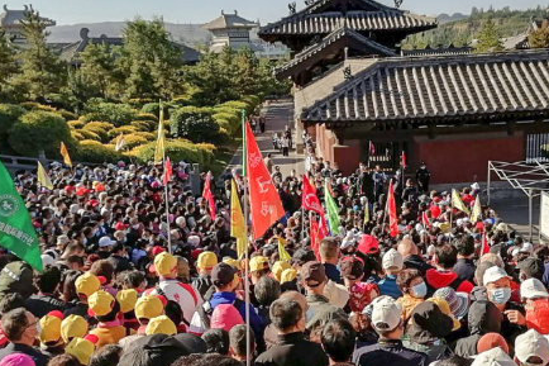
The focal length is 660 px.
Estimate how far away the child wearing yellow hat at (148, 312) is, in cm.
515.2
